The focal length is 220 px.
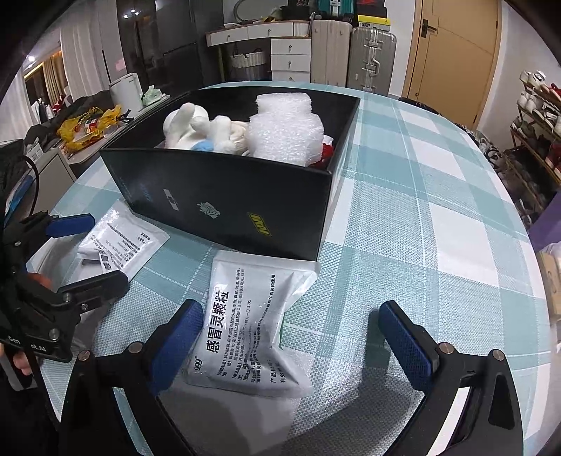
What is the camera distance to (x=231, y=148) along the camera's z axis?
105 mm

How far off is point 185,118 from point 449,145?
0.38 m

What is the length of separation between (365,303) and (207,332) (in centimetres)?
9.2

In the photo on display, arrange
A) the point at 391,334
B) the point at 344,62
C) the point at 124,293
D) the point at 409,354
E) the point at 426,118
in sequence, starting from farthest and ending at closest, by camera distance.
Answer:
1. the point at 344,62
2. the point at 426,118
3. the point at 124,293
4. the point at 391,334
5. the point at 409,354

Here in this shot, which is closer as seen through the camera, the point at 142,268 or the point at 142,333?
the point at 142,333

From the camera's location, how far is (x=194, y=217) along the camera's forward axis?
5.03 inches

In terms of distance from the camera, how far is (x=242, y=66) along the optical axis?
1.41 m

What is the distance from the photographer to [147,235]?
0.464 feet

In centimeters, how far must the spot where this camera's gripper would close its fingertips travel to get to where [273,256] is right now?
3.1

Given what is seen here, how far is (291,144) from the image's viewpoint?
3.47 inches

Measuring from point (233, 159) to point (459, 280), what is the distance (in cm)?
17.0

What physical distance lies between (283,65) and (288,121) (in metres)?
1.92

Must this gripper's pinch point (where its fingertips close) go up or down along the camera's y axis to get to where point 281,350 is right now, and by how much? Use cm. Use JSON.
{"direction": "down", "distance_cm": 1.9}

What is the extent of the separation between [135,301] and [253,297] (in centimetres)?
8.8

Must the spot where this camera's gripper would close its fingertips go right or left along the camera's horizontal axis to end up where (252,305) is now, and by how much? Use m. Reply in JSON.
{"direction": "left", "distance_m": 0.022}

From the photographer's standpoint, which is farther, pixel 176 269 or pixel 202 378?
pixel 176 269

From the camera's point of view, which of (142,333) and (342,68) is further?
(342,68)

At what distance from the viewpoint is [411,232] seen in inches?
5.96

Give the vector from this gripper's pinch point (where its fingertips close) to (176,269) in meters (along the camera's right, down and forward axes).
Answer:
(-0.079, -0.019, 0.003)

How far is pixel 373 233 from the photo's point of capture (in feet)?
0.49

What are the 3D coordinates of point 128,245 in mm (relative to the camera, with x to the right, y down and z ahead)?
(-127, 2, 134)

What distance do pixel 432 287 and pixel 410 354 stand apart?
73 millimetres

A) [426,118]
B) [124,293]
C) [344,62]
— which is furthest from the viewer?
[344,62]

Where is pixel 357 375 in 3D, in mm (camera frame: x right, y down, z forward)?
(35, 71, 96)

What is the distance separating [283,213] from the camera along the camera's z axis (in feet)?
0.31

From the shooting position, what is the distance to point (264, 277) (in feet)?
0.38

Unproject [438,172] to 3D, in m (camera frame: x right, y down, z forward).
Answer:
(0.179, -0.085, 0.206)
